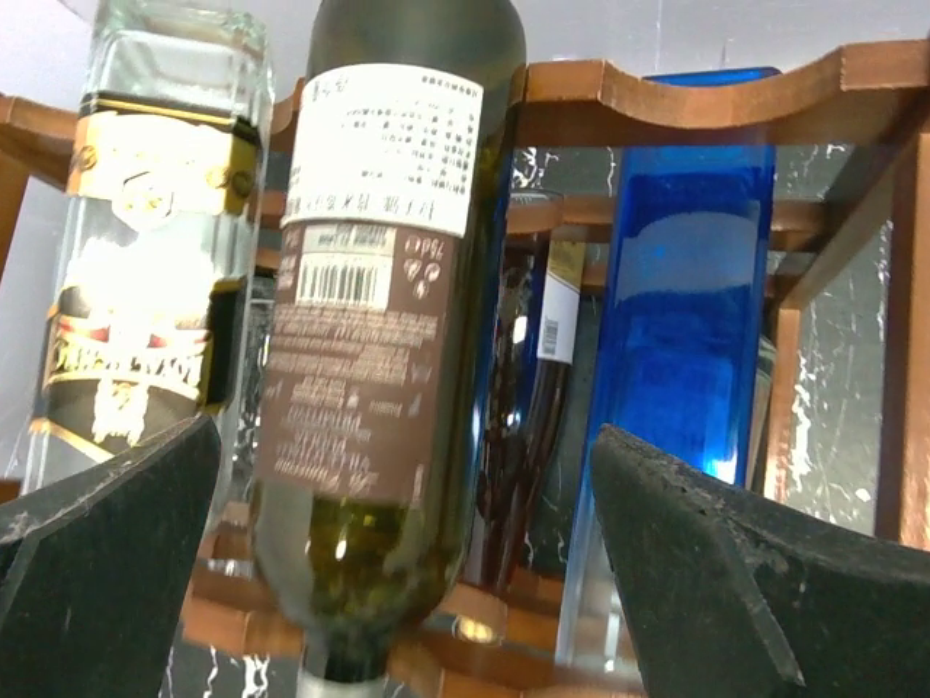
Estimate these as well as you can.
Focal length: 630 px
sideways offset the bottle at (377,377) vs gripper
Use a full sentence. -> The lateral move that lines the hand up with the bottle at (377,377) is 0.007 m left.
Would you say the wine rack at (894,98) is less than 0.08 m from the gripper's fingertips? Answer yes or no. -> no
What is the remaining forward travel for the fingers to reach the bottle at (377,377)? Use a full sentence. -> Depth-wise, along the approach, the bottle at (377,377) lies in front of the fingers by 0.026 m.
